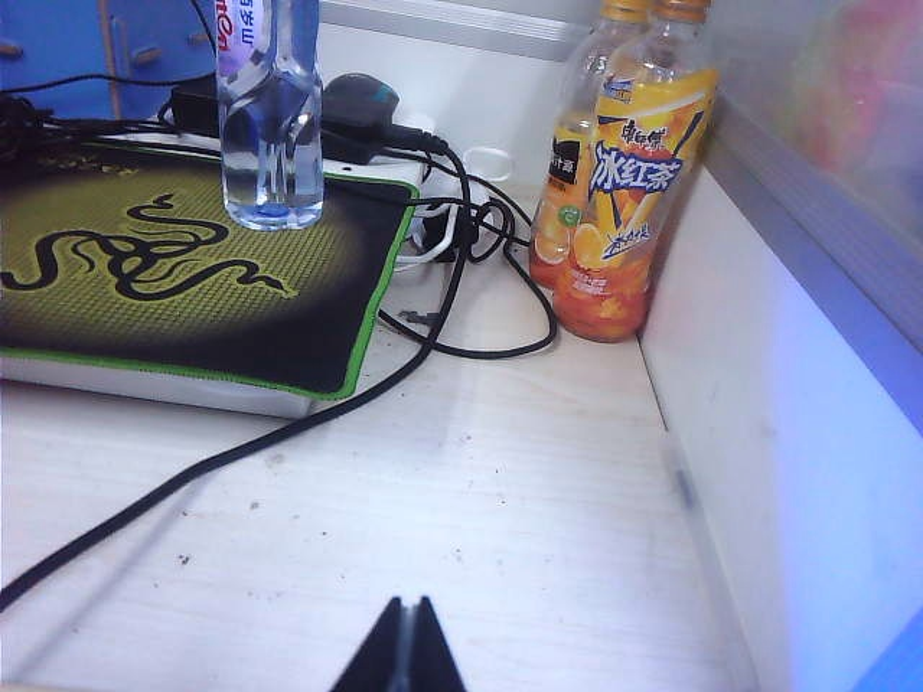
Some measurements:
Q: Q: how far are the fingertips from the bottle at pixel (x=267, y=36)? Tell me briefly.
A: From the fingertips, the distance to the bottle at pixel (x=267, y=36) comes to 31.5 centimetres.
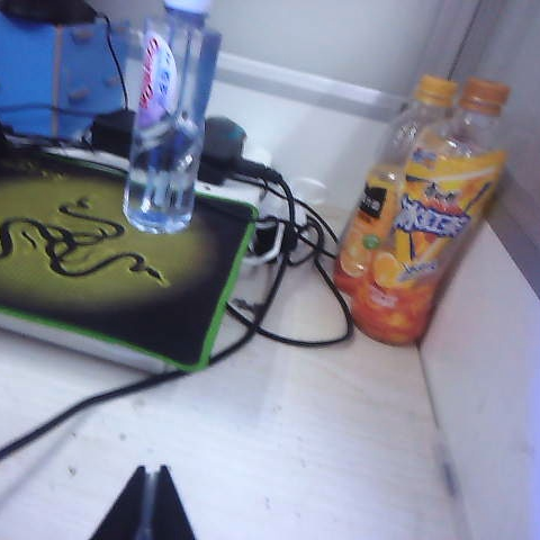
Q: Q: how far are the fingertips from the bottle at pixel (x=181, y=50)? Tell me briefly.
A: From the fingertips, the distance to the bottle at pixel (x=181, y=50) comes to 31.4 centimetres.
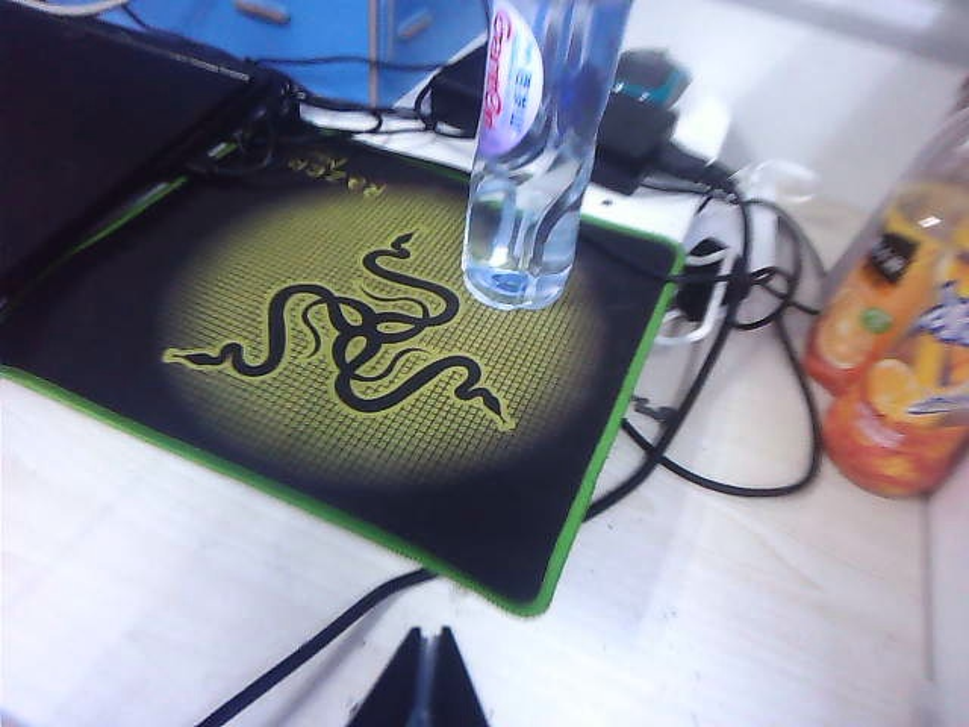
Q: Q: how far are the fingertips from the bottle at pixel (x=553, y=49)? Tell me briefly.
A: From the fingertips, the distance to the bottle at pixel (x=553, y=49) comes to 22.9 centimetres.
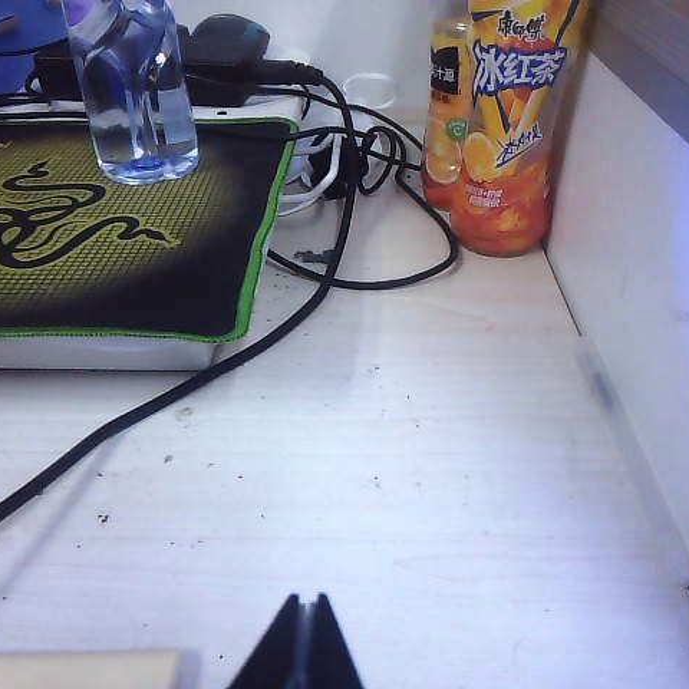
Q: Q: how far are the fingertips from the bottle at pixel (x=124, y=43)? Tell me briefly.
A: From the fingertips, the distance to the bottle at pixel (x=124, y=43) comes to 32.1 centimetres.
